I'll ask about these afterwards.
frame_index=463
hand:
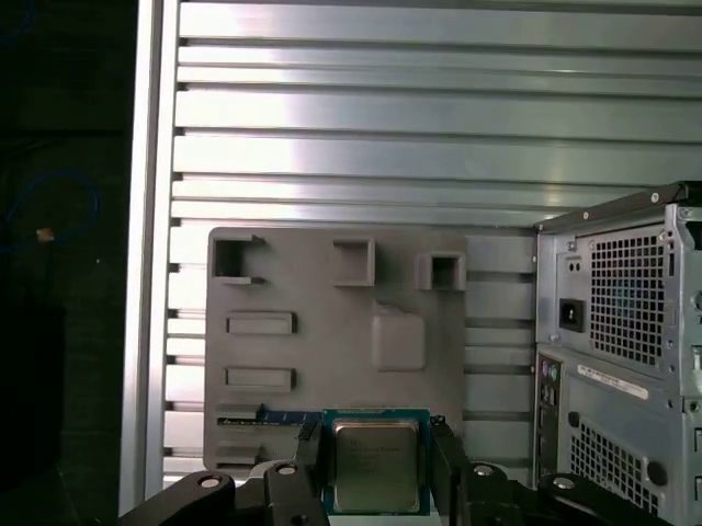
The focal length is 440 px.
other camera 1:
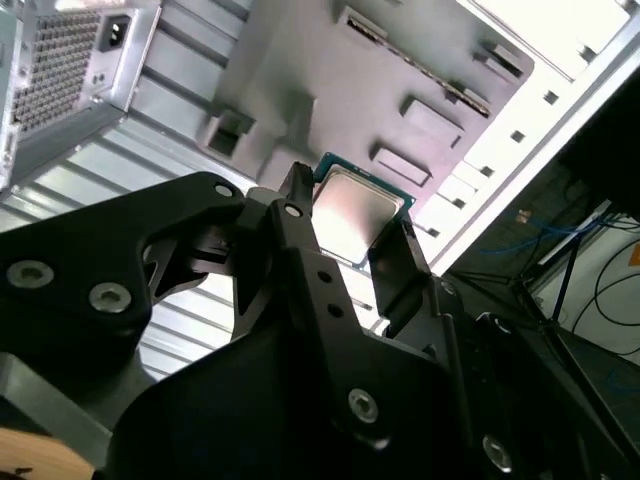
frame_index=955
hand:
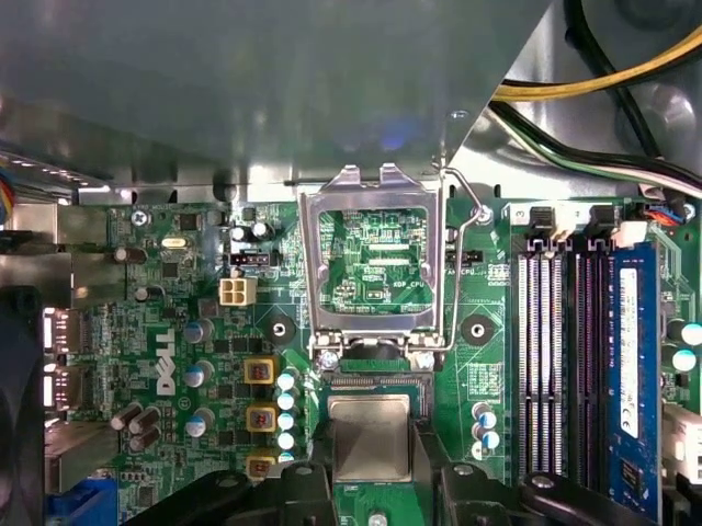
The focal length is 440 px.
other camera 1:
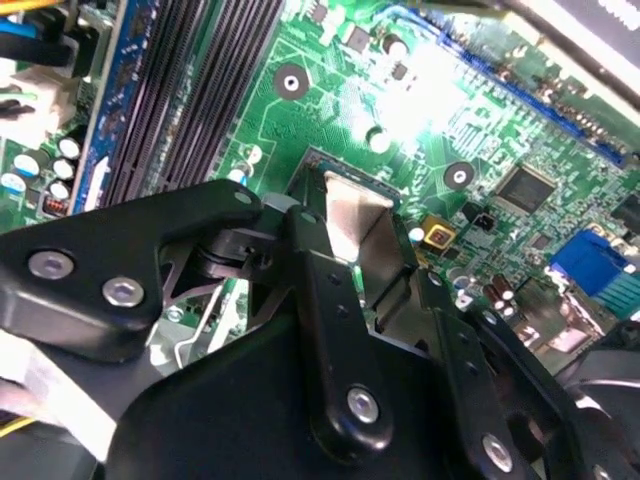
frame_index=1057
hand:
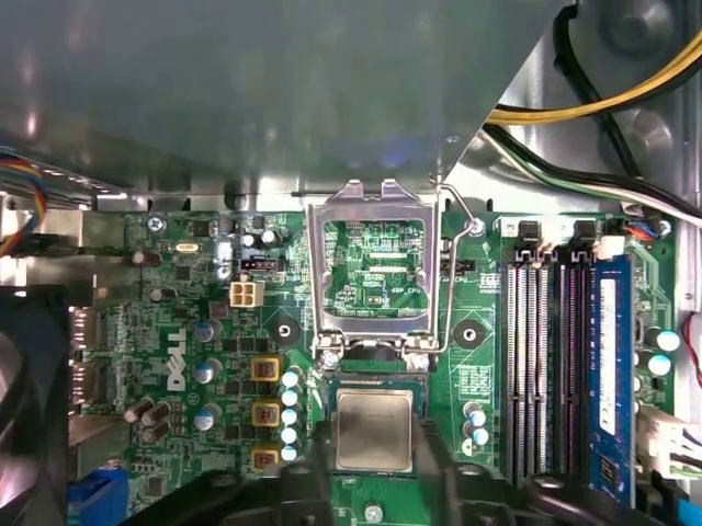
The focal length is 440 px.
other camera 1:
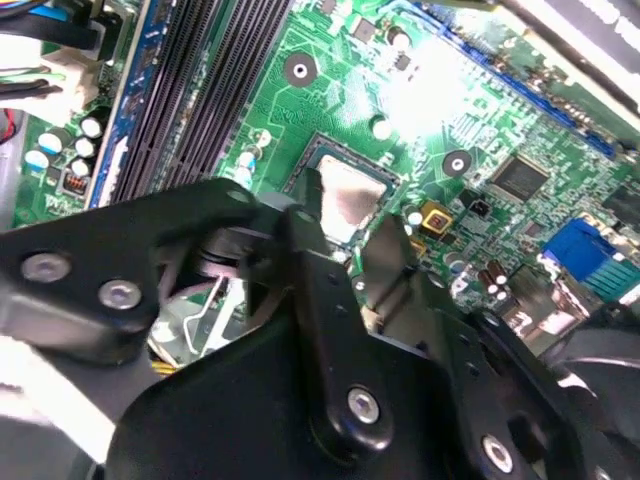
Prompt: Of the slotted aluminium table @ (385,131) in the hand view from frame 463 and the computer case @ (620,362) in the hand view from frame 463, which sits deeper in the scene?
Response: The slotted aluminium table

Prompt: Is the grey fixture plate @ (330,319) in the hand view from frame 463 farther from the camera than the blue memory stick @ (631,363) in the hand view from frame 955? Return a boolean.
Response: True

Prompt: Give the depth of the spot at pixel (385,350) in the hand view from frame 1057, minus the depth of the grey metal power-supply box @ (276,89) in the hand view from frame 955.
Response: 3.6 in

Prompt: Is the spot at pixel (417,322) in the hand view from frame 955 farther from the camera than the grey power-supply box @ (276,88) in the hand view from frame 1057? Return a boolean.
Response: True

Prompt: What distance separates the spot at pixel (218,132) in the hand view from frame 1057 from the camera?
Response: 4.2 in

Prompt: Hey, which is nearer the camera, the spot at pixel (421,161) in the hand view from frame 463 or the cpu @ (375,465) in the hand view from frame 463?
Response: The cpu @ (375,465) in the hand view from frame 463

